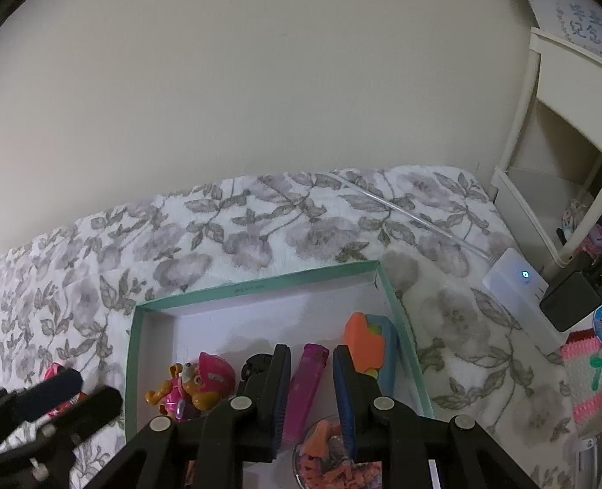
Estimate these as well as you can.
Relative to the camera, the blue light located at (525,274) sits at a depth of 8 inches.
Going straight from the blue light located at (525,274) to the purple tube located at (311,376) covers 9 inches.
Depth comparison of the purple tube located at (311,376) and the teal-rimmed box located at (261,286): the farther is the teal-rimmed box.
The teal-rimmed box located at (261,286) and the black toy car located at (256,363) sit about 3 inches from each other.
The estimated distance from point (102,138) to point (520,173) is 28 inches.
